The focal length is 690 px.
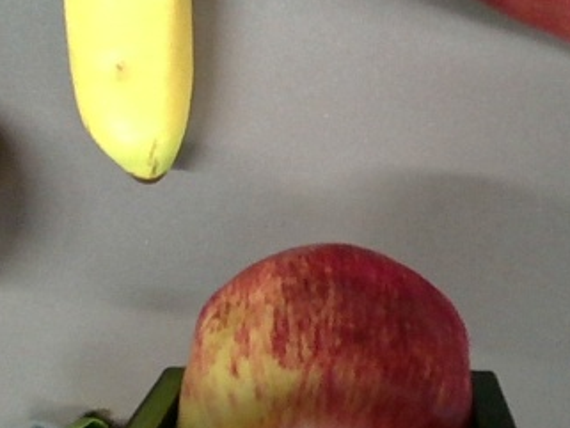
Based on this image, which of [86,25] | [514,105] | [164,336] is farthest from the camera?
[164,336]

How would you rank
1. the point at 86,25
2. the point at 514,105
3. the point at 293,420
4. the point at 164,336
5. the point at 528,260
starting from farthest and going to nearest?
the point at 164,336, the point at 528,260, the point at 514,105, the point at 86,25, the point at 293,420

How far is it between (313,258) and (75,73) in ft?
0.322

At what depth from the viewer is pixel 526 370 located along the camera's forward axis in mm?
262

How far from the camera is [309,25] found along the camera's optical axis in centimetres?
22.2

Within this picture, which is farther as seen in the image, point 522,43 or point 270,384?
point 522,43

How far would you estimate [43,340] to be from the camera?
29.0cm

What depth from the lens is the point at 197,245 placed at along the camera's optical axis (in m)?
0.262

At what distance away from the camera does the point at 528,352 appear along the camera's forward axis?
0.258 meters

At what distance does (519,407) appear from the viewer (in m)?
0.269

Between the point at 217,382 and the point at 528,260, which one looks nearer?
the point at 217,382

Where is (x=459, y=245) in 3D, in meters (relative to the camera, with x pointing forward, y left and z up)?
(0.245, -0.063, -0.011)

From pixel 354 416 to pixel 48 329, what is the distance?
7.49 inches

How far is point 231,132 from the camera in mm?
242

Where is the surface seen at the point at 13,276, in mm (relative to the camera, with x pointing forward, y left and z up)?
(280, 103, -23)

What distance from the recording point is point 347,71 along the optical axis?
226 millimetres

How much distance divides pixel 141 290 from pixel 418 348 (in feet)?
0.514

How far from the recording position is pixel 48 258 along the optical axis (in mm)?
274

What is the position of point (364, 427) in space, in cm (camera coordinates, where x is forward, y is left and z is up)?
(12.9, -1.5, -3.9)

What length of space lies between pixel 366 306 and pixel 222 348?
30mm

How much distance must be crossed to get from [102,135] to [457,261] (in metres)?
0.129

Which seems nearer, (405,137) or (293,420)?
(293,420)

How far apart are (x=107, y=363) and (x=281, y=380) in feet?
0.576
